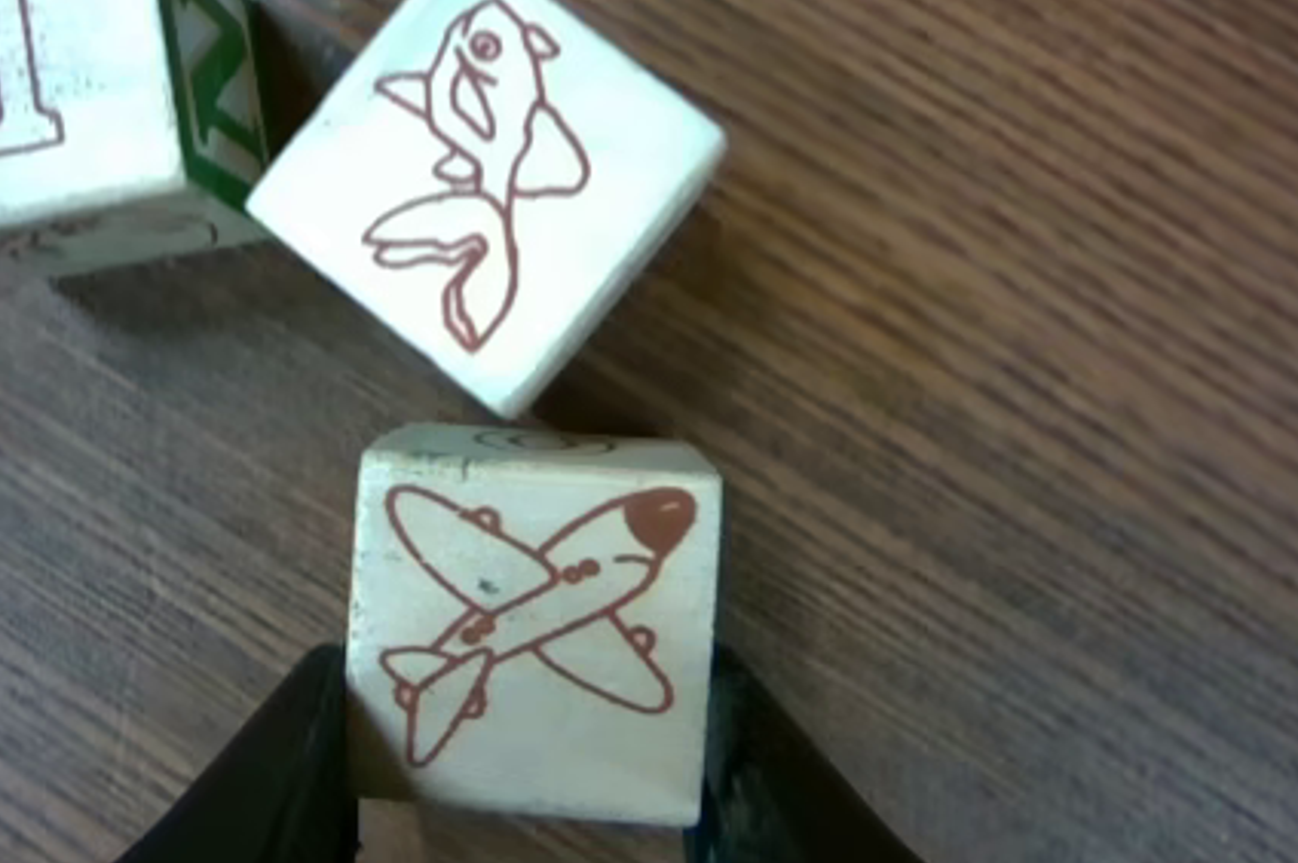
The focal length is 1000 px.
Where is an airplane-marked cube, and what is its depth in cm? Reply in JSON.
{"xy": [540, 534], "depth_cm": 8.3}
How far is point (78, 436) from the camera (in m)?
0.12
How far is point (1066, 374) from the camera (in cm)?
11.0
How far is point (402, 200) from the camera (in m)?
0.08
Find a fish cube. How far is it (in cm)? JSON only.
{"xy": [485, 182], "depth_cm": 8.4}
